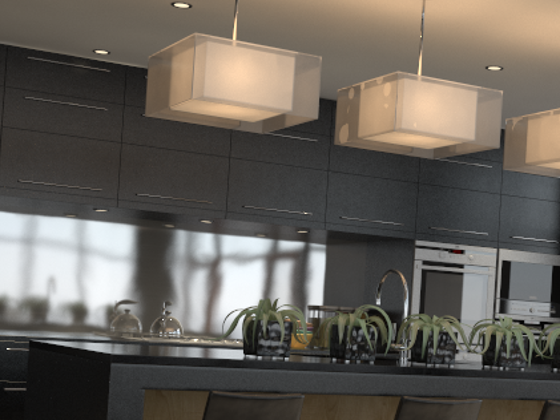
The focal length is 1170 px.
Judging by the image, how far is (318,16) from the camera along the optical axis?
592 cm

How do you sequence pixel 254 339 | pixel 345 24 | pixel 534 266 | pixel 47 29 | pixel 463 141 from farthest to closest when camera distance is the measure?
1. pixel 534 266
2. pixel 47 29
3. pixel 345 24
4. pixel 463 141
5. pixel 254 339

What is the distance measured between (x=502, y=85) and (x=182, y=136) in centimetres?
202

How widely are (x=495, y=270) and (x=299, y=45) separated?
2777 mm

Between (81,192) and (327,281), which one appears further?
(327,281)

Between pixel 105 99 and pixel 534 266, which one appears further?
pixel 534 266

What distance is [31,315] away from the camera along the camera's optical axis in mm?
7770

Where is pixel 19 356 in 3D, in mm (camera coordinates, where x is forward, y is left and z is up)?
(7033, 1529, -872)

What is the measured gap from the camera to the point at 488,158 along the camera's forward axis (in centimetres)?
854

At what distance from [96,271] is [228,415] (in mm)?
3984

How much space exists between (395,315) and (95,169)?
243 cm

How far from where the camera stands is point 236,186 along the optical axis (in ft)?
25.2

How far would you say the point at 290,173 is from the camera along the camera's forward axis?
25.8 feet

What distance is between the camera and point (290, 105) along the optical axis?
4748 mm

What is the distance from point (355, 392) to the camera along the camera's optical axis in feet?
14.6

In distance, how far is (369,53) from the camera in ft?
21.7

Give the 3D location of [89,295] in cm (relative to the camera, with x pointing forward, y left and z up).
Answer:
(794, 126, -58)

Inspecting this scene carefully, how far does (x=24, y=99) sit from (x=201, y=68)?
9.25 feet

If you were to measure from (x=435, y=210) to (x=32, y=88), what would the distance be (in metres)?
2.89

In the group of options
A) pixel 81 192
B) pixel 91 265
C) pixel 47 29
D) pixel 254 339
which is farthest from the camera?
pixel 91 265

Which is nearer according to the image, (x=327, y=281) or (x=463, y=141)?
(x=463, y=141)

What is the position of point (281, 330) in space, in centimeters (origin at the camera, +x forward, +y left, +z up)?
(452, -1, -46)

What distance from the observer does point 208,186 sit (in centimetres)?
760
